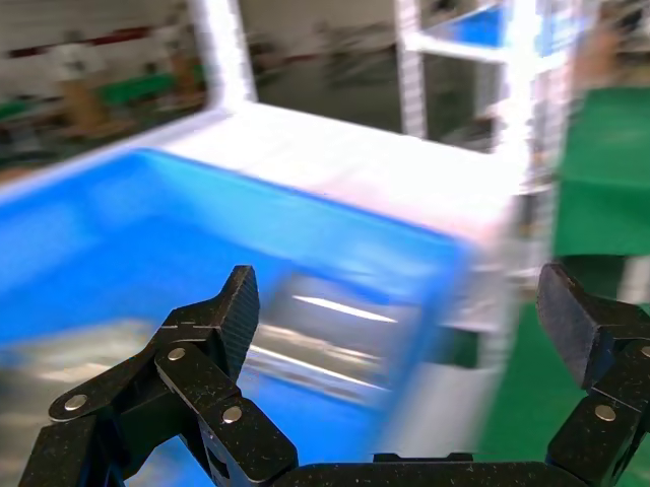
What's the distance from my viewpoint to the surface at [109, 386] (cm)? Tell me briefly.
Estimated at 10.2 cm.

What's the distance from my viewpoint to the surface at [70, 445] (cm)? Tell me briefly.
Estimated at 8.6 cm.

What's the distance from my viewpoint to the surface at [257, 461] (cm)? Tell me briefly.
Estimated at 7.9 cm.

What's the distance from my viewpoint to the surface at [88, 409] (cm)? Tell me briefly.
Estimated at 9.5 cm.

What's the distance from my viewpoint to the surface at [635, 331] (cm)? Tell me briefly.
Estimated at 10.8 cm.

